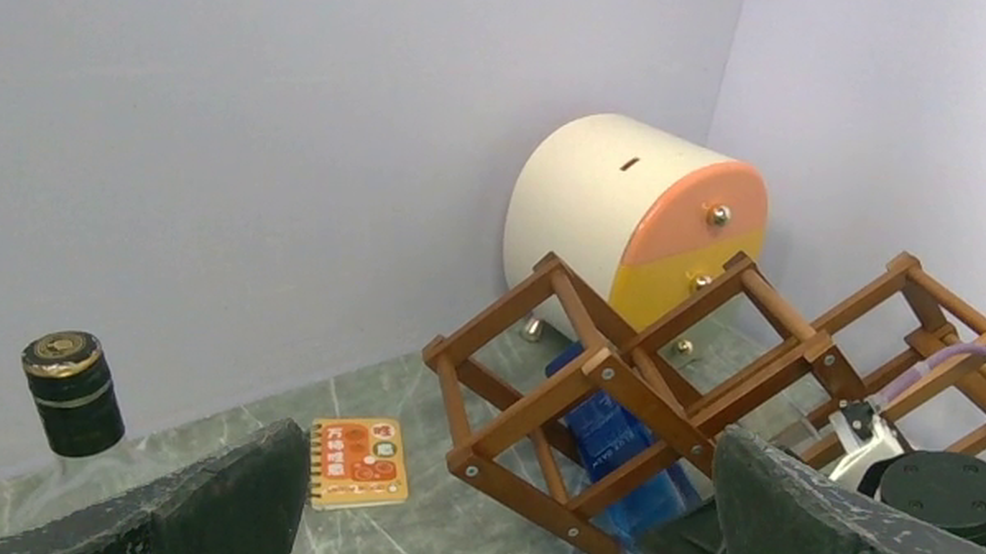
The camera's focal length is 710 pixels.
Sanity check: how long is the black cap at 61,359 really? (in centimeters) Answer in JSON. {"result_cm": 5.2}
Tell me how far into the scene the black cap at 61,359 sits, measured from the camera. (in centimeters) Answer in JSON. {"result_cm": 28.0}
